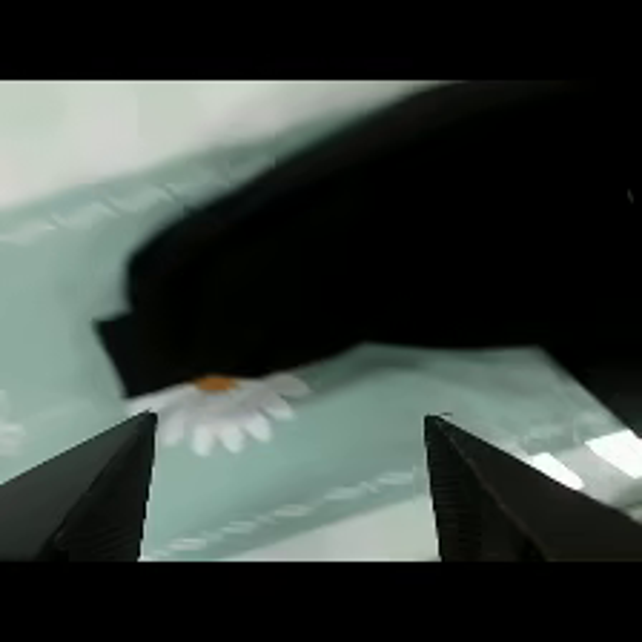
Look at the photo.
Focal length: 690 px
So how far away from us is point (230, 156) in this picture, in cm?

41.9

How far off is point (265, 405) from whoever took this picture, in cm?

43.7

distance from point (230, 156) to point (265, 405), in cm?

15.6

